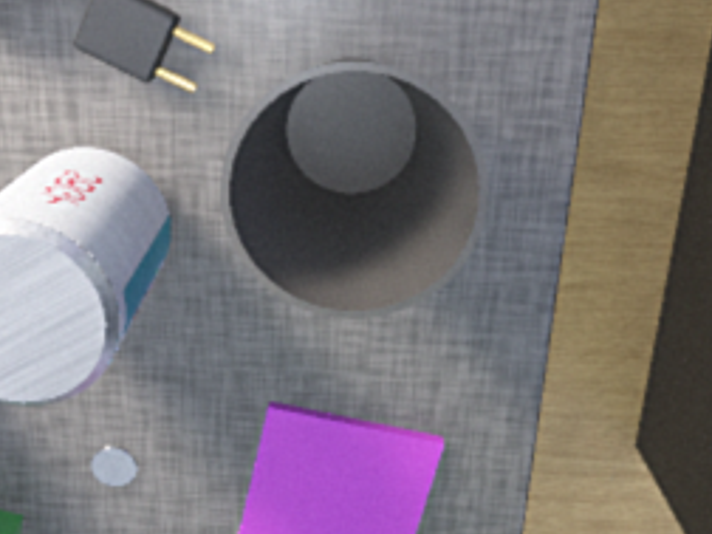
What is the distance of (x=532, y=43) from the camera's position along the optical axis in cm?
38.3

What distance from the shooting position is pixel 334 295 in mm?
321

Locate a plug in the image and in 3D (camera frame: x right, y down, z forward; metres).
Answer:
[134,32], at (-0.094, -0.099, 0.363)

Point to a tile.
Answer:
[337,493]

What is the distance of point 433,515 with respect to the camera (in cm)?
47.2

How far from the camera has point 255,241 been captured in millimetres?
316

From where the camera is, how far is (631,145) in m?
1.069

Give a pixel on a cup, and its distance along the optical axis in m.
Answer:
[354,190], 0.401 m

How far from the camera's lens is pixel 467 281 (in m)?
0.423

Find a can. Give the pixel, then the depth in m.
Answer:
(46, 278), 0.301 m

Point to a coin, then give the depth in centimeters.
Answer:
(114, 464), 45.6 centimeters
